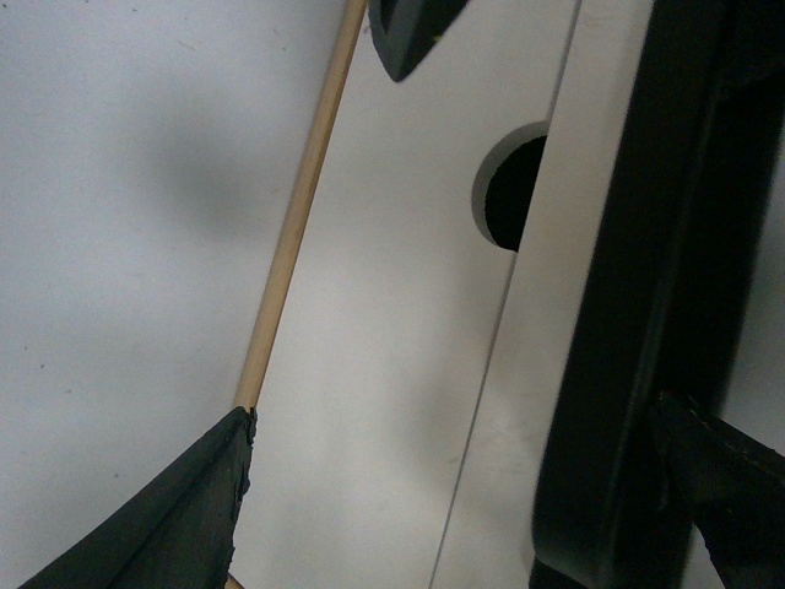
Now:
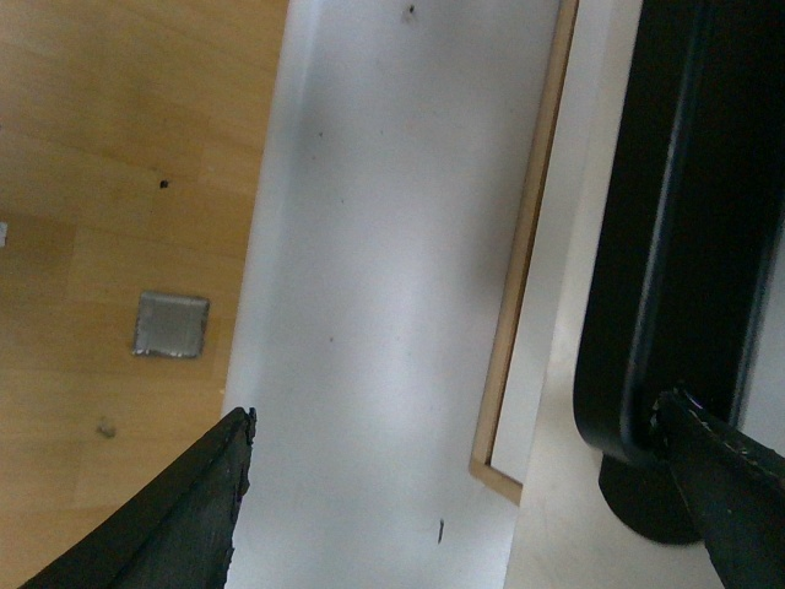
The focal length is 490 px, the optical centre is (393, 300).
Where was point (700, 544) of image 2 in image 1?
on the gripper
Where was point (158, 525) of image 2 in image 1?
on the gripper
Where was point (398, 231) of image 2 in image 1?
[75, 193]
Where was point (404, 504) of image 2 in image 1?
out of view
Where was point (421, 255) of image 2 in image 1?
[122, 238]
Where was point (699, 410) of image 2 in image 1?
on the gripper
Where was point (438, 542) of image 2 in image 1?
out of view
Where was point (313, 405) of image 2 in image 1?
out of view
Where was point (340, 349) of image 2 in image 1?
out of view
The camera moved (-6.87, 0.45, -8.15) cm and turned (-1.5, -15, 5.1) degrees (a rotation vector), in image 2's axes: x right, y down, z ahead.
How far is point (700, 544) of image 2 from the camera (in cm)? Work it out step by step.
In image 1: it moves with the camera, so can't triangulate
Depth ≈ 10.4 cm
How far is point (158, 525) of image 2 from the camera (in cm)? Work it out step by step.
In image 1: it moves with the camera, so can't triangulate
Depth ≈ 6.8 cm
